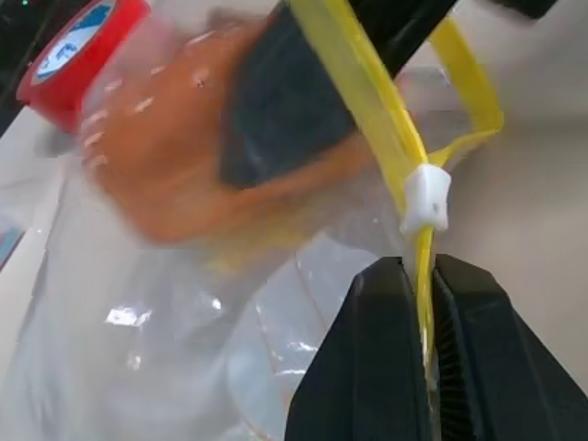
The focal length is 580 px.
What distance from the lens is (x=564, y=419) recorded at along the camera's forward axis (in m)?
0.059

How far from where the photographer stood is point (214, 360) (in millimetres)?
179

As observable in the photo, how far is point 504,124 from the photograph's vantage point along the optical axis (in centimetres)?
15.5

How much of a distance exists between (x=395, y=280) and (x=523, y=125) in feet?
0.293

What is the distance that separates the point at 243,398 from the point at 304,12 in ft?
0.348

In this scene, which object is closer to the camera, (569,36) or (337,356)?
(337,356)

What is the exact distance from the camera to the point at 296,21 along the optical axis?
10.9 centimetres

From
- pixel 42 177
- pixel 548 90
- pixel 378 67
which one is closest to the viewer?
pixel 378 67

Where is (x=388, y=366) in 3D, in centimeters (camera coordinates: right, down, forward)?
(1.1, 1.7, 6.7)

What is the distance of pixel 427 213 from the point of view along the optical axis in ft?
0.282

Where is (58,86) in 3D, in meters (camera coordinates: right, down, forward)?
(-0.148, -0.085, 0.384)

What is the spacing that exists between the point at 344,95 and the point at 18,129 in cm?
51.6

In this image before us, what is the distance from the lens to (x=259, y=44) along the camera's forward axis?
0.120 meters

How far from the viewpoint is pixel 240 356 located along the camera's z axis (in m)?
0.172

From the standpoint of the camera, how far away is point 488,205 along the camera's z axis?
0.143m

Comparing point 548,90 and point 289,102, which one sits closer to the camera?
point 289,102

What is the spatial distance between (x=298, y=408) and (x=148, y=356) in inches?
5.69

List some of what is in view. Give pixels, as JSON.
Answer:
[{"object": "clear plastic bag", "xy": [157, 357]}]
